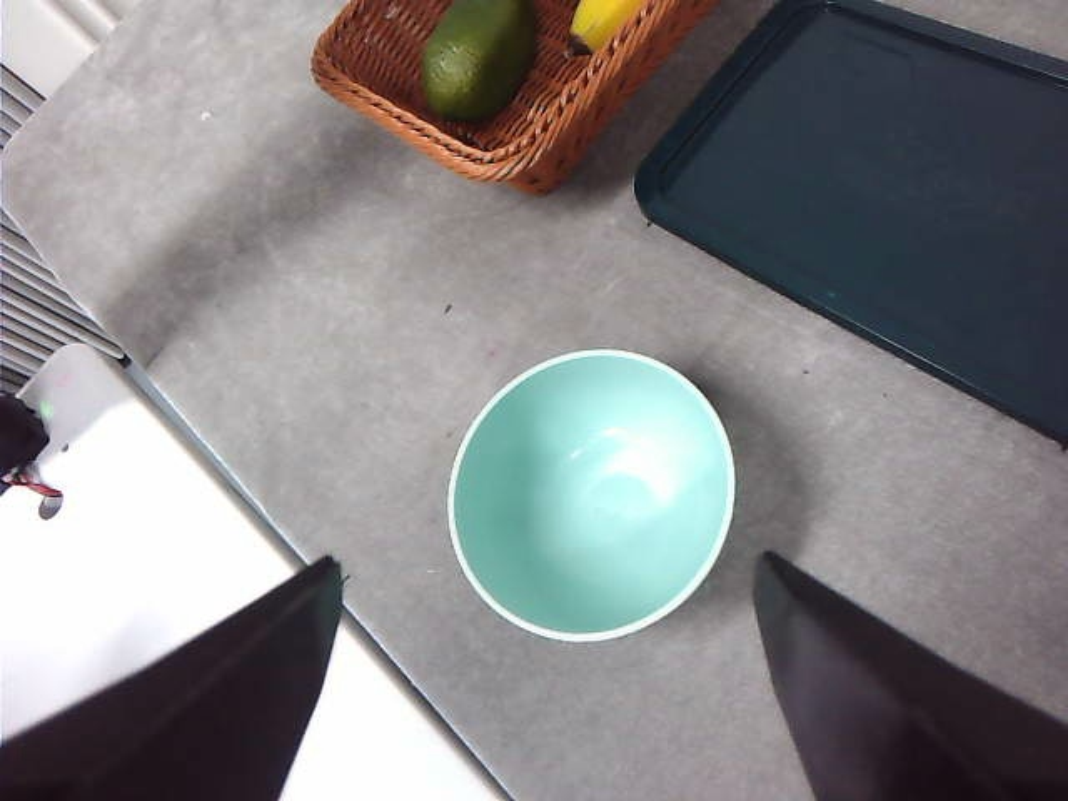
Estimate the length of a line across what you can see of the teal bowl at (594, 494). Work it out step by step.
Physical span ≈ 11.9 cm
Opposite edges: (486, 602), (698, 390)
Span in the image = sqrt((698 - 486)^2 + (602 - 390)^2) = 300 px
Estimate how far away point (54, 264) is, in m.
0.570
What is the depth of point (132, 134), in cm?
59.9
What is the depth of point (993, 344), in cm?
31.8
